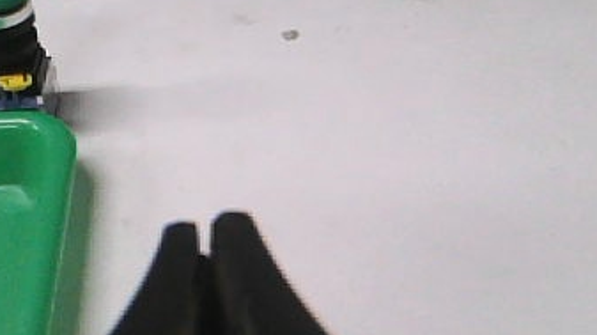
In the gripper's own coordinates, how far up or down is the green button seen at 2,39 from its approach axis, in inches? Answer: down 2.4
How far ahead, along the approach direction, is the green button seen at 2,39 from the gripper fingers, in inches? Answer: 10.1
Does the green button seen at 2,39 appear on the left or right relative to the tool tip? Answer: left
